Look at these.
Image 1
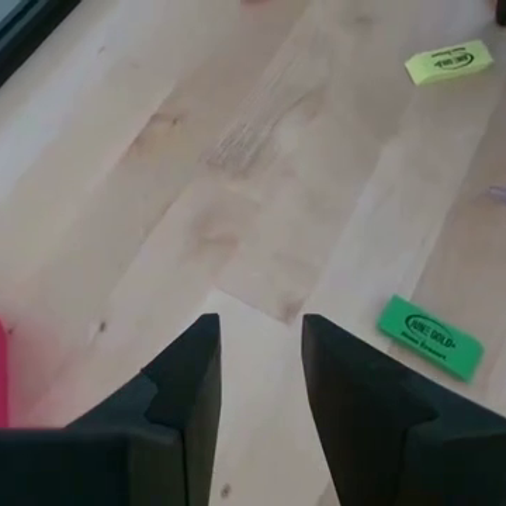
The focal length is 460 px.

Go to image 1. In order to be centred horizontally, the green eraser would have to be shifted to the left.
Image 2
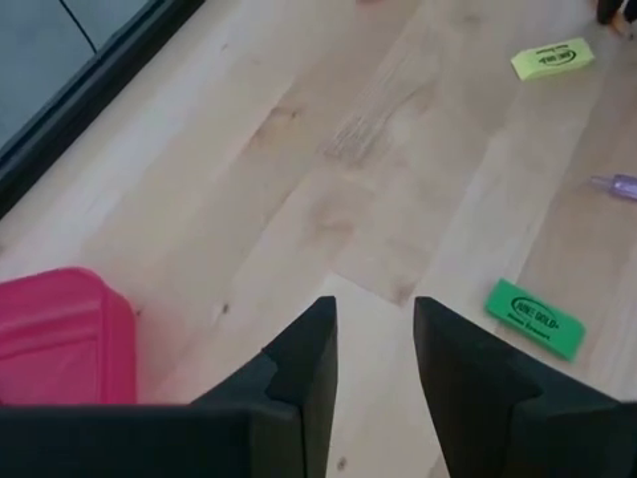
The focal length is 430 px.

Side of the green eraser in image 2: right.
